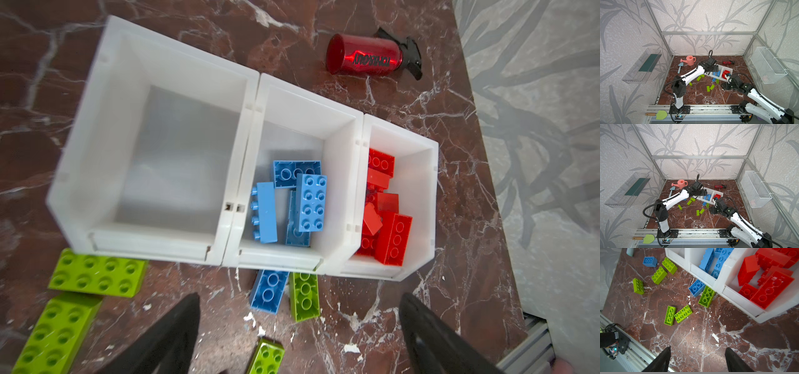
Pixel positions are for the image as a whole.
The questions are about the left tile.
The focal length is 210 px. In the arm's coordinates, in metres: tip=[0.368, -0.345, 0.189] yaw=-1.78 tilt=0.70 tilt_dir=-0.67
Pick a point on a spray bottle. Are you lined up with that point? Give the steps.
Spray bottle: at (363, 58)
Where the gripper would land if lowered vertically: (250, 258)
Error right in the picture ≈ 0.148 m
Error up in the picture ≈ 0.247 m
Picture right, in the arm's axes = (cos(yaw), sin(yaw)) = (cos(-1.78), sin(-1.78)) = (-0.208, -0.978)
Picture up, in the arm's axes = (-sin(yaw), cos(yaw)) = (0.978, -0.208)
Move = error right · picture right + error up · picture up = 0.148 · (-0.208, -0.978) + 0.247 · (0.978, -0.208) = (0.211, -0.196) m
Target = tip + move = (0.368, -0.345) + (0.211, -0.196) = (0.579, -0.541) m
Length of the move = √(0.211² + (-0.196)²) = 0.288 m
Lined up (within 0.02 m)? 0.288 ≥ 0.02, so no
